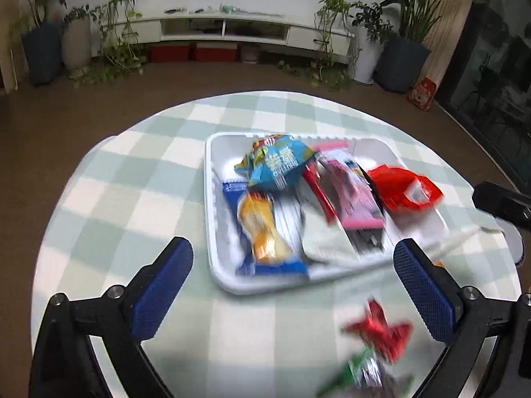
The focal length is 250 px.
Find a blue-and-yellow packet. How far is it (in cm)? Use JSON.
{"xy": [261, 230], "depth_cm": 19.9}
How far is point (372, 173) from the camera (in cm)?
32.3
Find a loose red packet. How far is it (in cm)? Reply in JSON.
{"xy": [382, 331], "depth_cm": 16.9}
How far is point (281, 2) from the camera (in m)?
1.732
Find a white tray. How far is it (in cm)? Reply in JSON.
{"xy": [217, 265], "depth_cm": 17.5}
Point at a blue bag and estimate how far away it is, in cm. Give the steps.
Location: (279, 166)
Edge pixels: (252, 189), (296, 138)
Span in pixels = sqrt((296 - 252)**2 + (189 - 138)**2) = 67 px
True span ~ 7.1 cm
Distance = focal length * true span / span in pixels = 250 * 7.1 / 67 = 26.5 cm
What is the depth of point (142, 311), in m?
0.061
